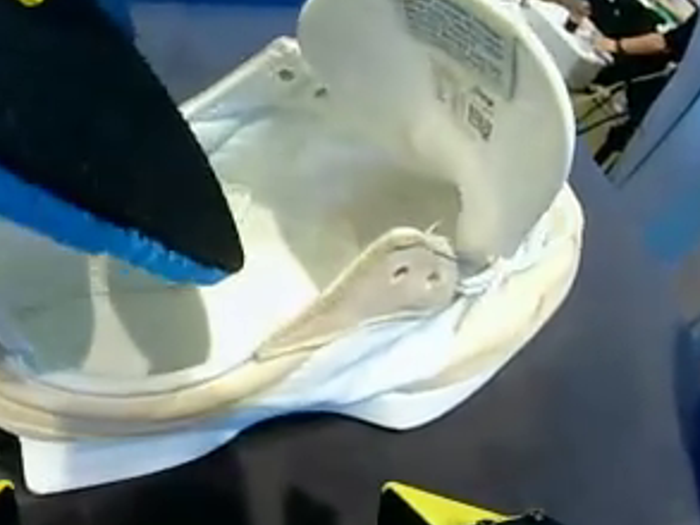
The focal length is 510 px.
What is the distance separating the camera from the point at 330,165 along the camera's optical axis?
0.177 metres

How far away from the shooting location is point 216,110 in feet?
0.466

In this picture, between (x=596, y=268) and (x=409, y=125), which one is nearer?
(x=409, y=125)

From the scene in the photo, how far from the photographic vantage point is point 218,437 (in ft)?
0.574

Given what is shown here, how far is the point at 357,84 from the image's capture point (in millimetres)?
141

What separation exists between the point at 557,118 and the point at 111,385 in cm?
11.4

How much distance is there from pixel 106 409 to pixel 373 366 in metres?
0.086

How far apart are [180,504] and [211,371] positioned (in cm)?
9.0

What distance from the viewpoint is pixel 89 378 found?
4.05 inches

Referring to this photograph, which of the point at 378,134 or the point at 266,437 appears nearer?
the point at 378,134

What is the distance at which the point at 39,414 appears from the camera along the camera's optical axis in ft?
0.347

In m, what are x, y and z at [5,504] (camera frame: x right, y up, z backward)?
(-0.068, -0.051, -0.077)

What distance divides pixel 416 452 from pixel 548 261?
0.101 meters

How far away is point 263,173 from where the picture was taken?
174 millimetres

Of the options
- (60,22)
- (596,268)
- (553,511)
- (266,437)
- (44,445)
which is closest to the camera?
(60,22)

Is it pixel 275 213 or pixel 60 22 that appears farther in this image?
pixel 275 213

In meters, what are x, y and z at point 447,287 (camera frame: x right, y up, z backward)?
(0.027, -0.006, -0.138)

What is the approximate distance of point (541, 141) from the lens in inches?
4.04

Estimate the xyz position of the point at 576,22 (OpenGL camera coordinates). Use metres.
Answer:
(1.120, 1.078, -1.984)

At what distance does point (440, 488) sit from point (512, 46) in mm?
180

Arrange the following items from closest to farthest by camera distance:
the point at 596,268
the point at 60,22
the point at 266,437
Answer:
the point at 60,22 → the point at 266,437 → the point at 596,268

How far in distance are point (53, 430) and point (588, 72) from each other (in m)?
2.440

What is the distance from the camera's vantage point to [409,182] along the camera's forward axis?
172 millimetres
